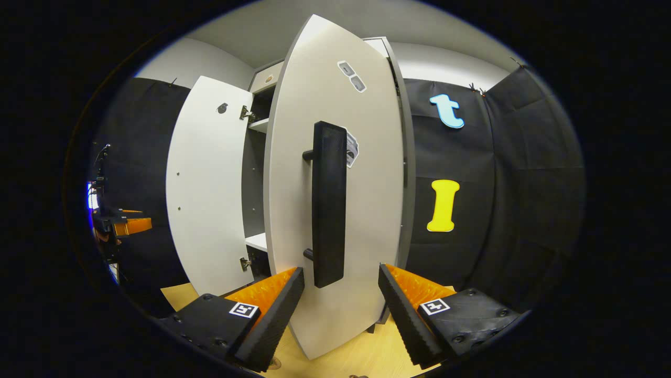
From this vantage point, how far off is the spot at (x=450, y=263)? It's about 0.746 meters away.
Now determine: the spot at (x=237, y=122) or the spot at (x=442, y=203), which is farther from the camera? The spot at (x=442, y=203) is more distant.
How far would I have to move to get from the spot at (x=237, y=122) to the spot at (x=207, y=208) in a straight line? Just about 0.325 meters.
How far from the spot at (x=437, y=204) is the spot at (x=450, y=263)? Estimated: 0.429 meters.
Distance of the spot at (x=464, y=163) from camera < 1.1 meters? Yes.
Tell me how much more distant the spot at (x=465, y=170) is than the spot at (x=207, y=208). by 0.332 meters
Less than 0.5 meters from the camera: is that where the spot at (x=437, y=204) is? No.
